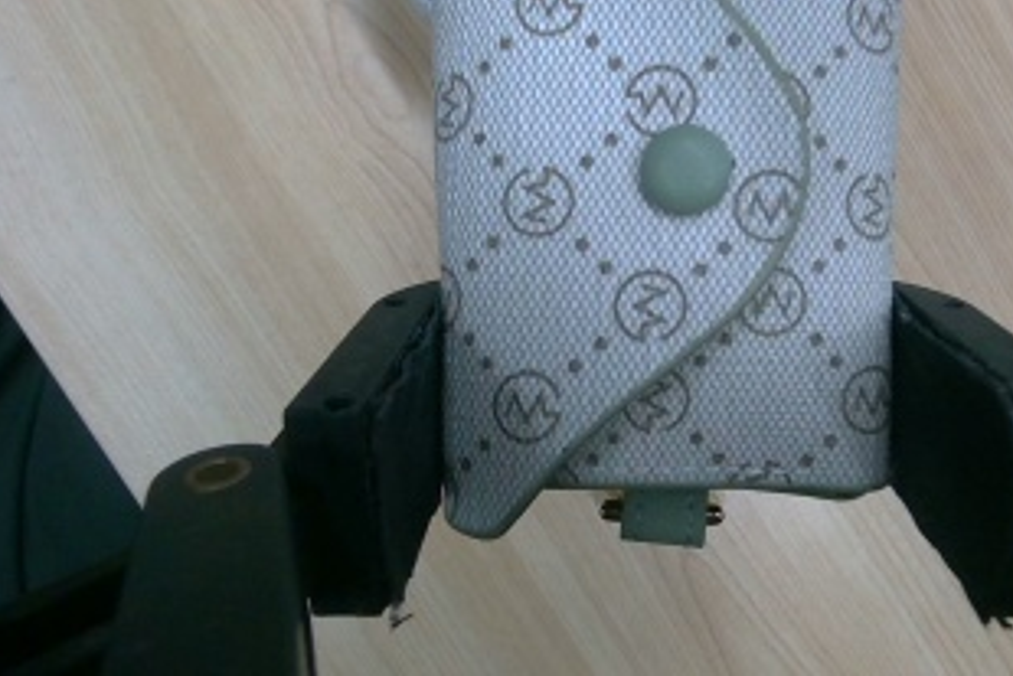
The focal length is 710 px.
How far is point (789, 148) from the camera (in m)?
0.082
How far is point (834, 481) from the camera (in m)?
0.086
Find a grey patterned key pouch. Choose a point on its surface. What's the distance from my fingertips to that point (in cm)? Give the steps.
Where the fingertips would meet: pixel (659, 325), depth ≈ 11.2 cm
Grey patterned key pouch: pixel (668, 21), depth ≈ 8.1 cm
Forward = object depth - fingertip depth = 8.1 - 11.2 = -3.1 cm
Right of the fingertips ≈ -0.1 cm
Down from the fingertips ≈ -3.7 cm
Straight-line distance = √(forward² + right² + down²) = √((-3.1)² + (-0.1)² + (-3.7)²) = 4.8 cm
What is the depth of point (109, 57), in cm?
22.1
